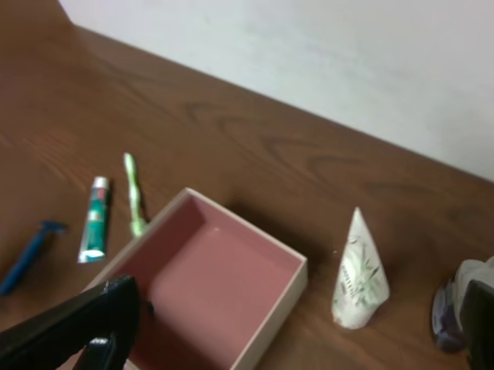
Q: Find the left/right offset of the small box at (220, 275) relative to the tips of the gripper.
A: 0.108 metres left, more or less.
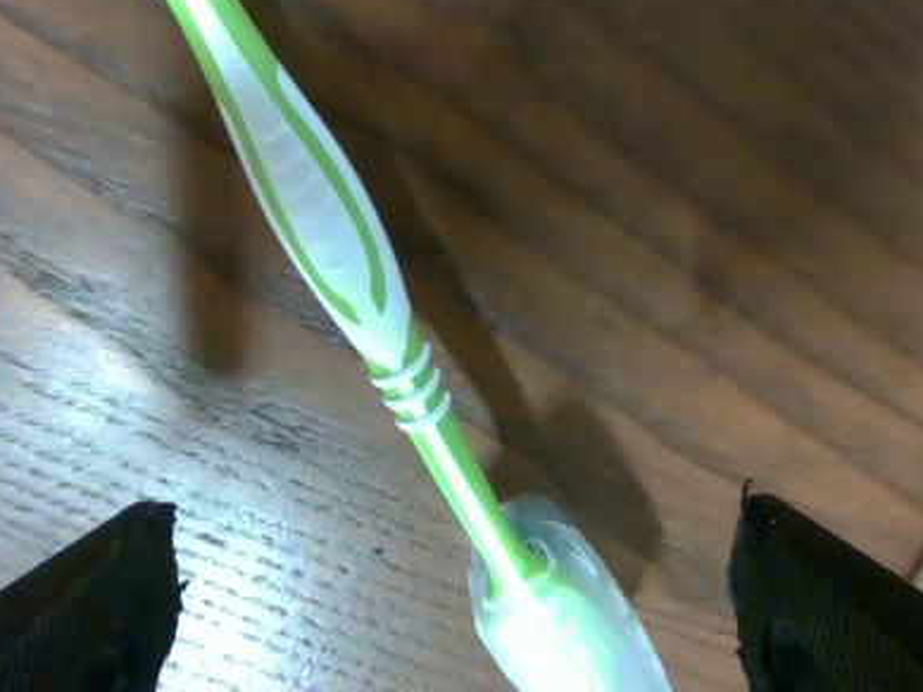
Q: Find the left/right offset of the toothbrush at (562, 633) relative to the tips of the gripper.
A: 0.019 metres right, more or less.
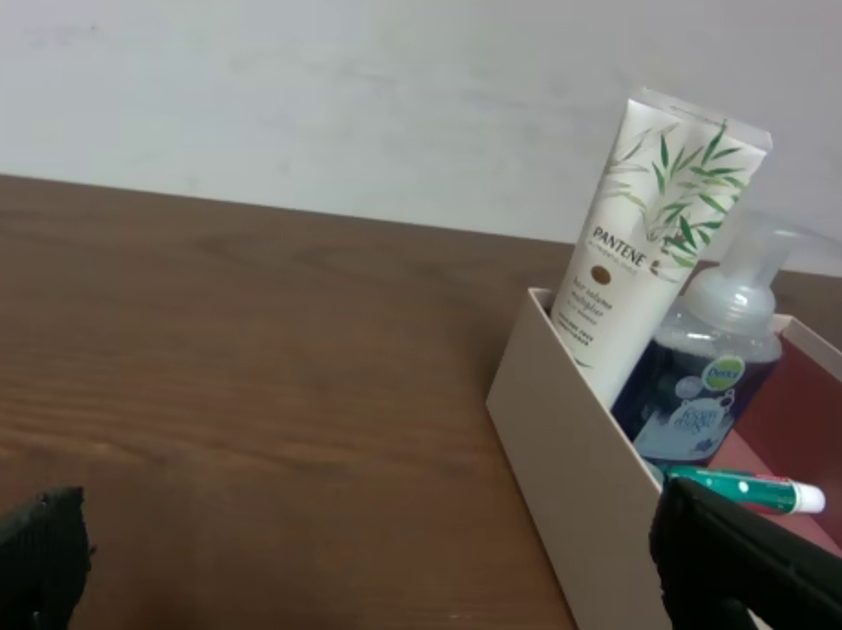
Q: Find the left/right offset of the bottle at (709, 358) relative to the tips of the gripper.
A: 0.190 metres right, more or less.
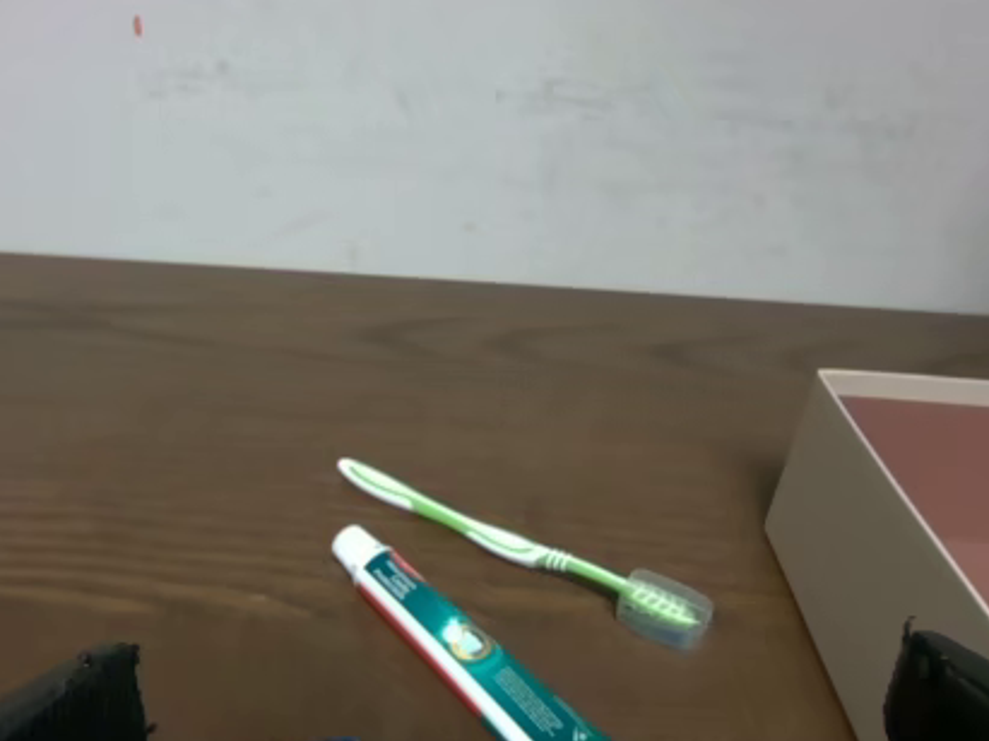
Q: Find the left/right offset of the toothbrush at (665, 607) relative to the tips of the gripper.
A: 0.068 metres right, more or less.
